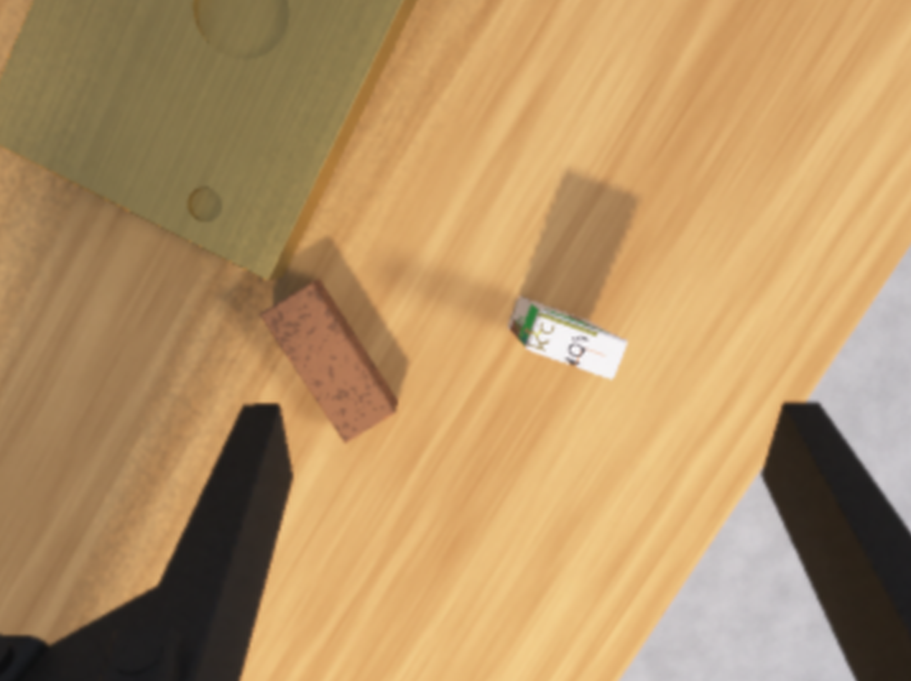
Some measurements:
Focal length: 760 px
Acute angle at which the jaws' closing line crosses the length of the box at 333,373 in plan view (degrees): 59
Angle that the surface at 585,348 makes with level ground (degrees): 0
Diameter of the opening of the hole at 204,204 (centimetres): 1
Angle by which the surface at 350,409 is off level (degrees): 0
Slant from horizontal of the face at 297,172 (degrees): 0
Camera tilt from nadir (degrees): 8
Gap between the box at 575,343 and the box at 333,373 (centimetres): 5
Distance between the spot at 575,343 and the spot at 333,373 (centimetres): 9
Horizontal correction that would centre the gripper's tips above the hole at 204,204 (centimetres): 10
